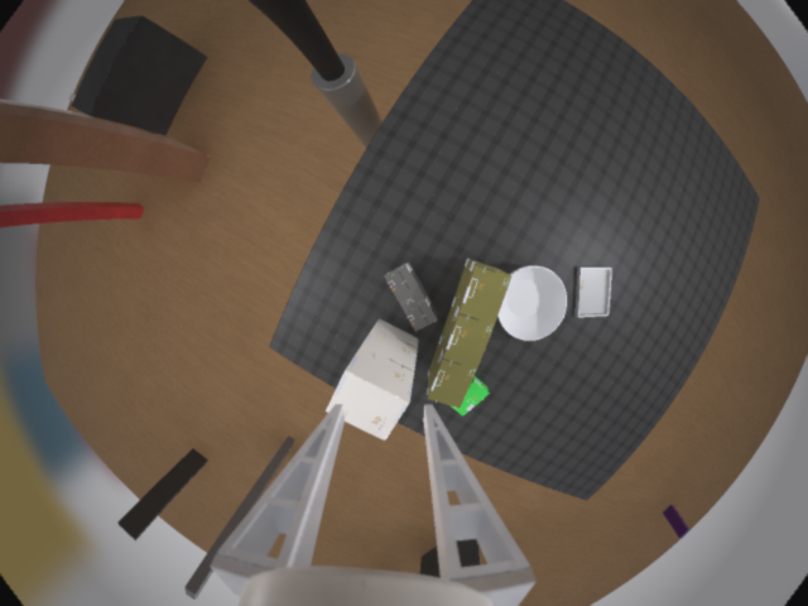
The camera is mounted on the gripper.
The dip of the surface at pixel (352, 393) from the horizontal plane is 0°.
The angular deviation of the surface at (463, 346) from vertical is 90°.
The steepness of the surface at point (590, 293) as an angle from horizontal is 0°.
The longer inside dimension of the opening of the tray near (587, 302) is 8.7 cm.
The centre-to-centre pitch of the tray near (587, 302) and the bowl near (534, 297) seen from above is 14.4 cm.
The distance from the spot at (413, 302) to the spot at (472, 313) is 10.4 cm.
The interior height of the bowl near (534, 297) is 4.8 cm.
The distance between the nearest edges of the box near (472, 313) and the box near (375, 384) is 3.8 cm.
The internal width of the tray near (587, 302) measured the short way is 6.5 cm.
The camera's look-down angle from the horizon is 77°.
